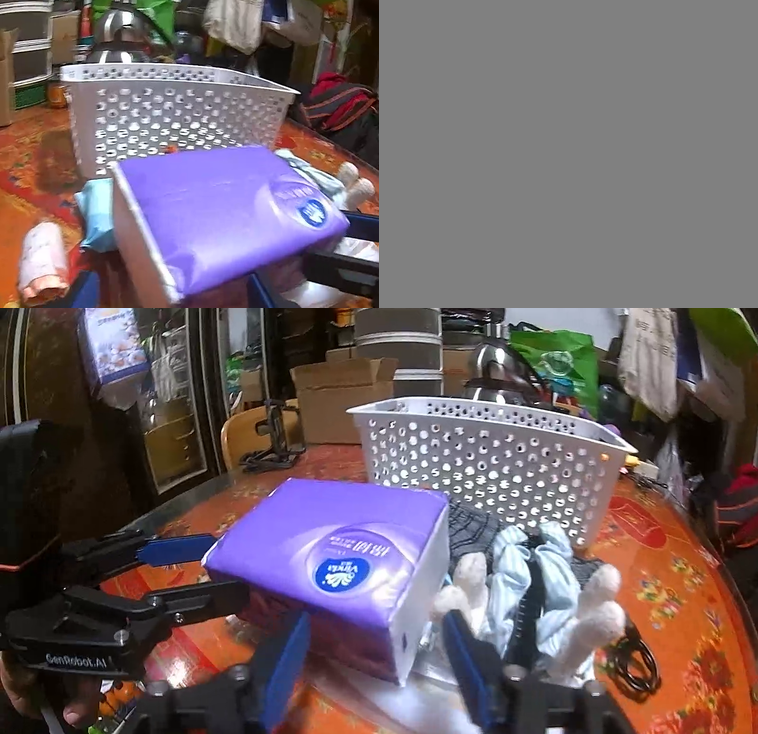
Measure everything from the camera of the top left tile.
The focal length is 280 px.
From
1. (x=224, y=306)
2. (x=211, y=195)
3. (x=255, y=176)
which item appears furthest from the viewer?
(x=255, y=176)

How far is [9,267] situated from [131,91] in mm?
195

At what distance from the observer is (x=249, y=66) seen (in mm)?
1087

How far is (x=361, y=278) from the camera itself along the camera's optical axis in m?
0.106

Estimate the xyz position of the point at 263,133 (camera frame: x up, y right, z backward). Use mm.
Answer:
(30, 99, -365)

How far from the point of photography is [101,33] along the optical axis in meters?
0.534

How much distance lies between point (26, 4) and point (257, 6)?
76.5 centimetres

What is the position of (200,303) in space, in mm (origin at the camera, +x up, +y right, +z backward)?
(-63, 5, -105)

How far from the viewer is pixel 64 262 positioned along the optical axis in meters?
0.162

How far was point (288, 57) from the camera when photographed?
119.3 centimetres

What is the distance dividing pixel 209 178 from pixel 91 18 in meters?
1.265

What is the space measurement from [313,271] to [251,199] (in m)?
0.053

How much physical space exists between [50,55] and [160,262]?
721 millimetres

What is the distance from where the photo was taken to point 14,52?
52.5 centimetres

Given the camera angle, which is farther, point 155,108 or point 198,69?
point 198,69

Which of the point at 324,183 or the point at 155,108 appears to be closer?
the point at 324,183

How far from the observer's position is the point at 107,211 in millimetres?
210

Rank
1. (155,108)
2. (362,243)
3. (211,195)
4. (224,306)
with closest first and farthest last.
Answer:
(224,306) < (211,195) < (362,243) < (155,108)

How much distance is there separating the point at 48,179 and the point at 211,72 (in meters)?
0.345

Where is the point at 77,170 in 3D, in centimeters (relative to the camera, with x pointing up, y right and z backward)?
(-1.8, -14.3, -33.6)

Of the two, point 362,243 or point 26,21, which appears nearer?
point 362,243

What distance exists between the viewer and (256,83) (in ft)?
1.453

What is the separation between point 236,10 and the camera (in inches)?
37.18
